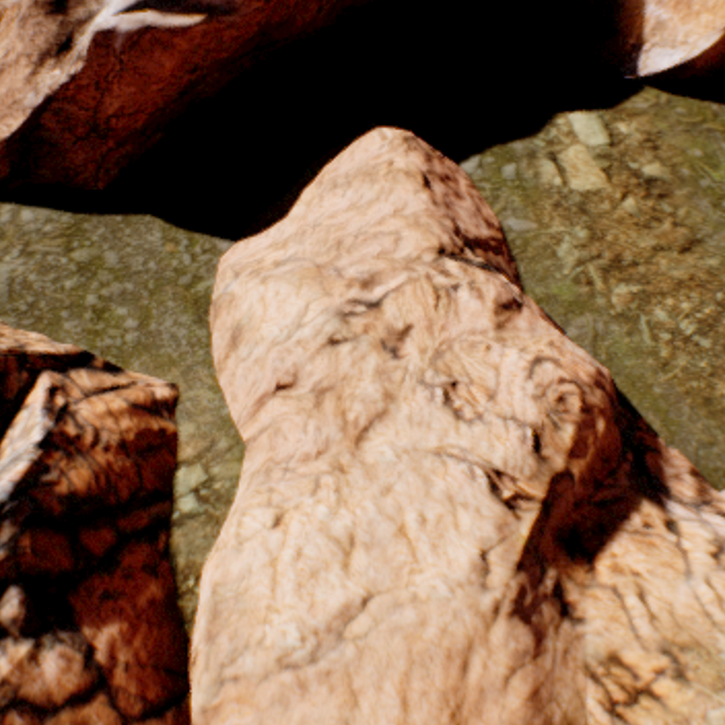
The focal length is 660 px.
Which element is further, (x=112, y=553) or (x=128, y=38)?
(x=128, y=38)

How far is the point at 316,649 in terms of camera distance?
1367 centimetres

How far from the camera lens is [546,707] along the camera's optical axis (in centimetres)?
1394

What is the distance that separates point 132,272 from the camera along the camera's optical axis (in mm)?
21132

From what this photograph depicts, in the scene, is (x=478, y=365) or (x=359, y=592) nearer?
(x=359, y=592)

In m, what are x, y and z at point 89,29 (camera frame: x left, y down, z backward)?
(8.74, -10.64, -19.21)

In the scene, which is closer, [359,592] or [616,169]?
[359,592]

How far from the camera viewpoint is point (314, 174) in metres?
23.0

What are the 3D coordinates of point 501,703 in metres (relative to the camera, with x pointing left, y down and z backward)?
(-2.56, 6.21, -13.78)

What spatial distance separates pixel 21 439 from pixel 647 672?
1373 centimetres

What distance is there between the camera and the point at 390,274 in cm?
1802

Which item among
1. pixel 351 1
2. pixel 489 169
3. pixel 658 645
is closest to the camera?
pixel 658 645

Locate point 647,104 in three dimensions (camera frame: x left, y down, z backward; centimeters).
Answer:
(-1173, -1076, -2638)

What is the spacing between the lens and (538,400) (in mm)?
15436

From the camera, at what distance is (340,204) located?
815 inches

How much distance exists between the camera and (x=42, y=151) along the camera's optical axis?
22049mm

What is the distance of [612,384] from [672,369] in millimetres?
2927

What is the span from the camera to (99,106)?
809 inches

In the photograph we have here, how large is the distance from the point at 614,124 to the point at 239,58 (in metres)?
15.3

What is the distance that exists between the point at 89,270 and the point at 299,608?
42.8 feet

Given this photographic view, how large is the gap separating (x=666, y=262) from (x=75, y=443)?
61.7 feet

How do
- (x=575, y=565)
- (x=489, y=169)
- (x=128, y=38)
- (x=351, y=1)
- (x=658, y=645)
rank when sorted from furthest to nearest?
(x=351, y=1) > (x=489, y=169) > (x=128, y=38) > (x=575, y=565) > (x=658, y=645)

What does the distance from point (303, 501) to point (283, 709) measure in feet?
13.0
